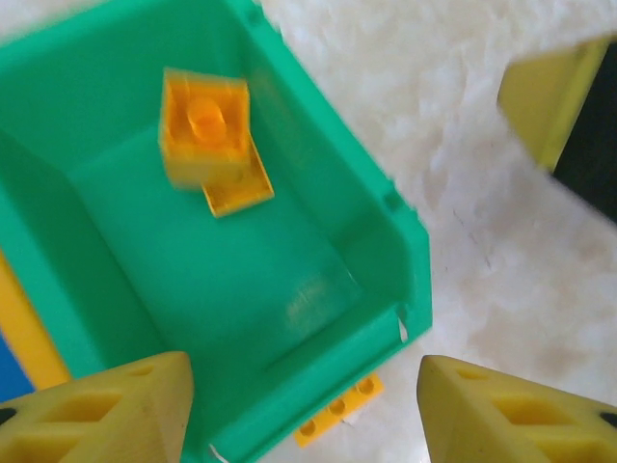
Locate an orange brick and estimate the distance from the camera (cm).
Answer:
(204, 130), 16.7 cm

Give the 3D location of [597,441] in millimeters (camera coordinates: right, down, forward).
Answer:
(45, 32, 57)

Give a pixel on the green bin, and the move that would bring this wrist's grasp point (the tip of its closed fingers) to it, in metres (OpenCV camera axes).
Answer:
(386, 240), offset (0.032, -0.032, 0.054)

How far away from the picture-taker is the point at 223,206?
197mm

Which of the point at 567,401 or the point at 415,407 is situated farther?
the point at 415,407

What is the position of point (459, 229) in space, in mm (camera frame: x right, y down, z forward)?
(91, -3, 219)

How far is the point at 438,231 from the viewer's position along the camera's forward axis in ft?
0.712

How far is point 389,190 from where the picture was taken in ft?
0.449

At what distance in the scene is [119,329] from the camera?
0.492 feet

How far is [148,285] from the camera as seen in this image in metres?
0.193

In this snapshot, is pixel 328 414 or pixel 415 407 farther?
pixel 415 407

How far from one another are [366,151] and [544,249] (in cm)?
15.0

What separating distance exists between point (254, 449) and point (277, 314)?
6.6 centimetres

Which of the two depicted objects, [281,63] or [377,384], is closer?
[281,63]

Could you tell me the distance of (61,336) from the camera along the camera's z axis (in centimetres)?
12.3

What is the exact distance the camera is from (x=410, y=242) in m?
0.135

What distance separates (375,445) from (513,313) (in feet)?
0.343

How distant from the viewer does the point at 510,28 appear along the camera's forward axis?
251 millimetres

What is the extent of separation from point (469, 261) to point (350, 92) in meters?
0.122
